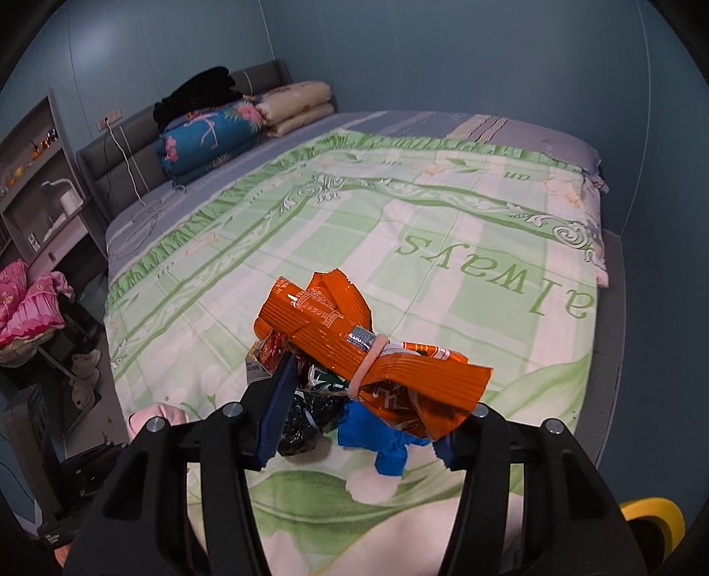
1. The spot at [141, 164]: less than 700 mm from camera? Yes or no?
No
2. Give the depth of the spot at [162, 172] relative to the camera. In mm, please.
About 1411 mm
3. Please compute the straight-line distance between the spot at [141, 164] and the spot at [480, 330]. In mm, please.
About 2062 mm
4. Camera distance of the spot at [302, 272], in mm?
About 468 mm
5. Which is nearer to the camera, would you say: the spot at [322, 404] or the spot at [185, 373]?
The spot at [322, 404]
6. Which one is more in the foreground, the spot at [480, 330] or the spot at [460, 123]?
The spot at [480, 330]
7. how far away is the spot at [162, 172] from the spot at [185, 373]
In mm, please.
About 1774 mm
